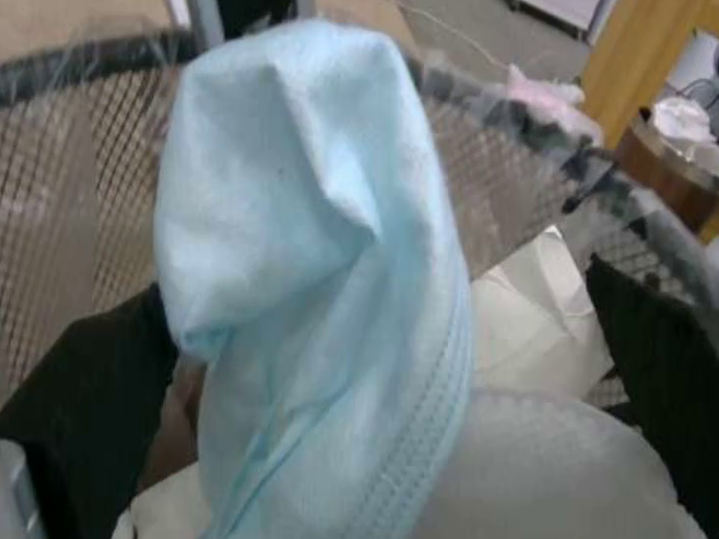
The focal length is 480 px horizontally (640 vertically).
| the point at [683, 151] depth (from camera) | 38.0 in |
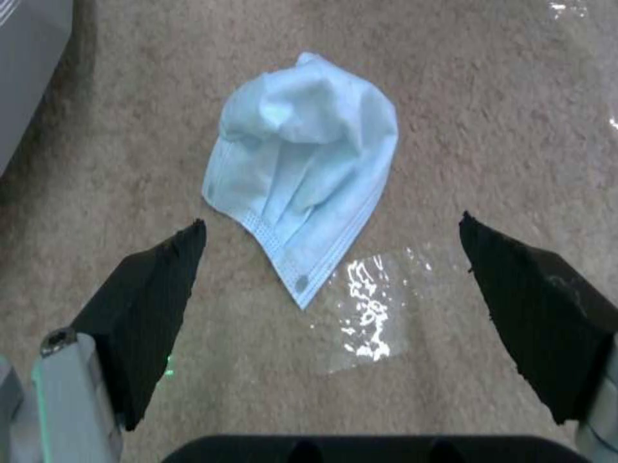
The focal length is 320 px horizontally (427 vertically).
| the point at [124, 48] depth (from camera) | 9.2 in |
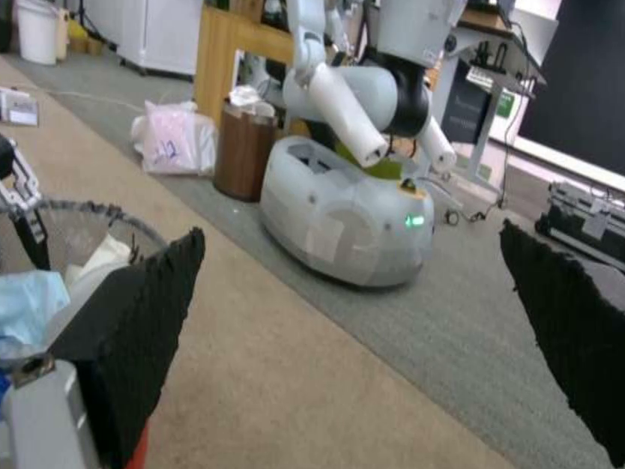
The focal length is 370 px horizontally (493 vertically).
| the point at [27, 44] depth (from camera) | 89.0 in |
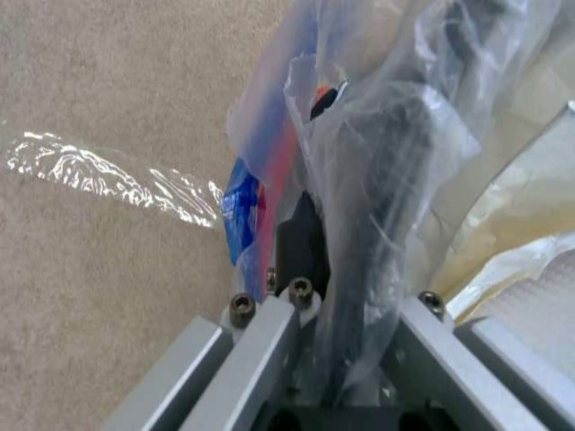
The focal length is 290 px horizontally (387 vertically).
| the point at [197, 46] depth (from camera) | 15.0 in |
